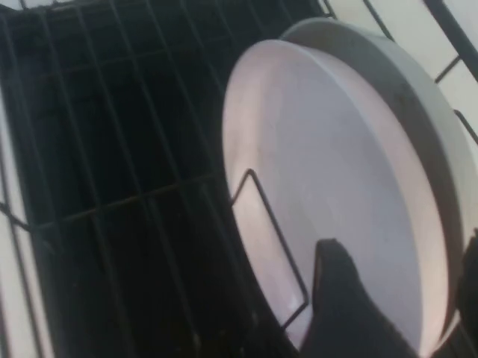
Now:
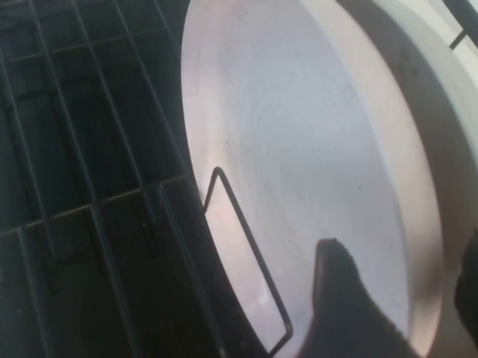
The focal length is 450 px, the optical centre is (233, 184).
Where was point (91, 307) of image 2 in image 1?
[137, 281]
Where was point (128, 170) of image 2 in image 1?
[167, 168]
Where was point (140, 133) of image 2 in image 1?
[177, 136]
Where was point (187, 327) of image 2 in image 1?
[216, 300]
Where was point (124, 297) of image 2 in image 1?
[164, 274]
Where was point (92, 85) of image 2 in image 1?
[136, 93]
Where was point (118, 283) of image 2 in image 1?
[159, 262]
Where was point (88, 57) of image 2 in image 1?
[133, 68]
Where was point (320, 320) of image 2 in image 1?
on the gripper
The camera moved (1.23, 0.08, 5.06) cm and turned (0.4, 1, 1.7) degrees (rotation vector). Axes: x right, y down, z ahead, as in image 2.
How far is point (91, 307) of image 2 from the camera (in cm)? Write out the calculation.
Match in image 1: (137, 281)
Lens distortion: small
Without the rotation = (137, 281) rotated by (-0.4, -1, -1.7) degrees = (132, 288)
Disparity in x = 132 − 91 = 41 px
Pixels from centre = 132 − 233 = -101 px
Depth = (focal length × move right − pixels from centre × move ahead) / disparity = (450 × 1.23 − (-101) × 5.06) / 41 = (553.5 − (-511.06)) / 41 = 1064.56 / 41 = 26.0 cm
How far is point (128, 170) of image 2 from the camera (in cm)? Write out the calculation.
Match in image 1: (167, 168)
Lens distortion: small
Without the rotation = (167, 168) rotated by (-0.4, -1, -1.7) degrees = (159, 173)
Disparity in x = 159 − 128 = 31 px
Pixels from centre = 159 − 233 = -74 px
Depth = (focal length × move right − pixels from centre × move ahead) / disparity = (450 × 1.23 − (-74) × 5.06) / 31 = (553.5 − (-374.44)) / 31 = 927.94 / 31 = 29.9 cm
